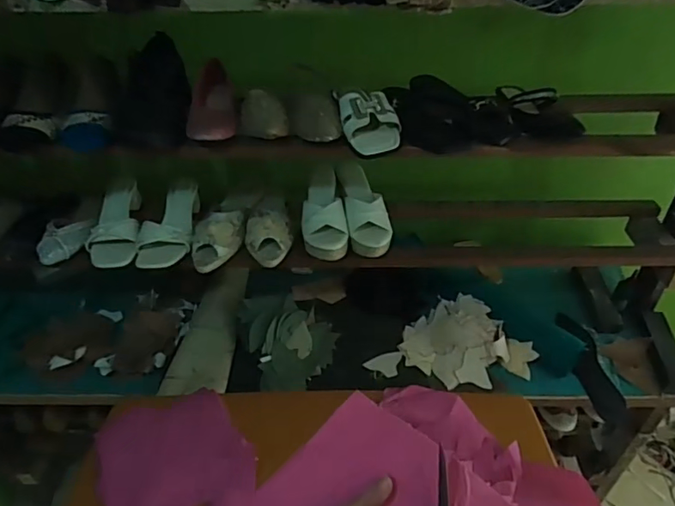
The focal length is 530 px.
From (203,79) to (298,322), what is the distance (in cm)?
50.8

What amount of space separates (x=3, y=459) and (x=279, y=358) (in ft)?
2.573

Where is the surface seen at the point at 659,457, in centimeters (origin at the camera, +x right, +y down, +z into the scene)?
(94.4, 60.1, 154.4)

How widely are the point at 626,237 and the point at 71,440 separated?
1392mm

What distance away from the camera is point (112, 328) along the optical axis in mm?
1146

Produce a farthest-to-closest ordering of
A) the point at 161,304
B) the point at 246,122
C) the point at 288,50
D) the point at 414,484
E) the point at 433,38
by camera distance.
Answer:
the point at 161,304
the point at 433,38
the point at 288,50
the point at 246,122
the point at 414,484

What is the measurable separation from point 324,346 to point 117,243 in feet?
1.476

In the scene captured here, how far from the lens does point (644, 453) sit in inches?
61.44

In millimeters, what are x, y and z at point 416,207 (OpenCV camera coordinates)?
(199, -117, 1334)

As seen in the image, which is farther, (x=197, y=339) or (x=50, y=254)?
(x=197, y=339)

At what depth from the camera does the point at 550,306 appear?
1.220 m

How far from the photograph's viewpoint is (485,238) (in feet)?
4.293

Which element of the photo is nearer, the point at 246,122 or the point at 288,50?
the point at 246,122

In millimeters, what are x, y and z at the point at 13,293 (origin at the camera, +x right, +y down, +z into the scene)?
(-744, 94, 1207)

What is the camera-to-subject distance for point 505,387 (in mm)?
1049

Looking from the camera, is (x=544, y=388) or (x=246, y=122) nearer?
(x=246, y=122)

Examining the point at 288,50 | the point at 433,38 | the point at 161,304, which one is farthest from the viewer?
the point at 161,304

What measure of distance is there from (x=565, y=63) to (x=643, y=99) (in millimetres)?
164

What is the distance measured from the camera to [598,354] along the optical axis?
3.610ft

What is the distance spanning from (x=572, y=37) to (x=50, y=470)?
1.565 m

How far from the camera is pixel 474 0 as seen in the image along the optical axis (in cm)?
68.5

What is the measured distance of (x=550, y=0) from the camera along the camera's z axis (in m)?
0.664

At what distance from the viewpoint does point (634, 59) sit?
992 mm
